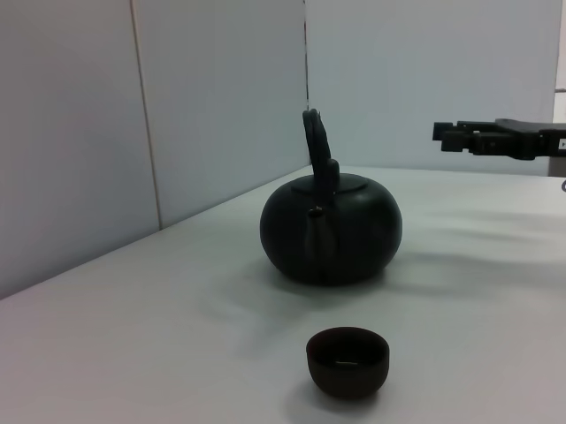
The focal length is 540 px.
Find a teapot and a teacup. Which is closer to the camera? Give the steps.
Teapot: pixel (332, 229), depth ≈ 45.2 cm
Teacup: pixel (348, 359), depth ≈ 35.6 cm
Comparison: 35.6 < 45.2
Closer: teacup
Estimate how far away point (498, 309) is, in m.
0.431
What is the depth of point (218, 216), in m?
0.737
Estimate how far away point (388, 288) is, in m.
0.483
